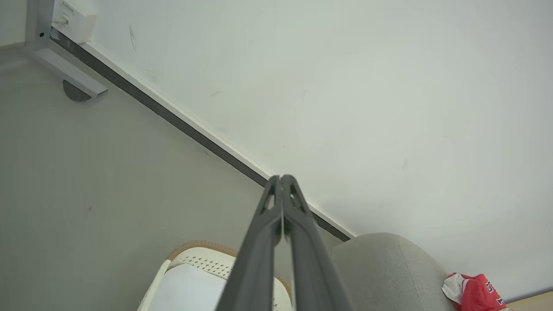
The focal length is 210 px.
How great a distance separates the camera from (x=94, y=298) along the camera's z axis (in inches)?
14.06

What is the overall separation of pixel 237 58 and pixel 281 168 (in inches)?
15.45

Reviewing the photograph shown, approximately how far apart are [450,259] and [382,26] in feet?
3.707

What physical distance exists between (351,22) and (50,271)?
79.9cm

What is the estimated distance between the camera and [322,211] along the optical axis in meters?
0.900

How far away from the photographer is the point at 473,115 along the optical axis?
0.590m

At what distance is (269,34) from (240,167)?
45.1 centimetres

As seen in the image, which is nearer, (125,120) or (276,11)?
(276,11)

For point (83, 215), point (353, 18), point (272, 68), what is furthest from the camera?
point (272, 68)

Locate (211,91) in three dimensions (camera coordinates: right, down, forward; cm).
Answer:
(-19.7, -22.5, 63.8)

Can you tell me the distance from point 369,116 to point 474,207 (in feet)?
2.001

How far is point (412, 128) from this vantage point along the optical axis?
638mm

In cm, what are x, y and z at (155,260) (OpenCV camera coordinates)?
(-26.9, 21.3, 45.8)

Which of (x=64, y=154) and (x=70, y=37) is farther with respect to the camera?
(x=70, y=37)

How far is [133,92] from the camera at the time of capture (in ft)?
2.153

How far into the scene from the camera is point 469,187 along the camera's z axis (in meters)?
0.739

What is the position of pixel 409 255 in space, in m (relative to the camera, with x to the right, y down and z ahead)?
(0.358, 0.244, 0.554)

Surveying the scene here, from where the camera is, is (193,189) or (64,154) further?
(193,189)

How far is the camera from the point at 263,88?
61.7 cm

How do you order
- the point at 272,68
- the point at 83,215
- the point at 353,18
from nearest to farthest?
the point at 83,215 → the point at 353,18 → the point at 272,68

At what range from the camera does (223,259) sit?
0.429m

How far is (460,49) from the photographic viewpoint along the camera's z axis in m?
0.501

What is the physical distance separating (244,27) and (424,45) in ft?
1.493
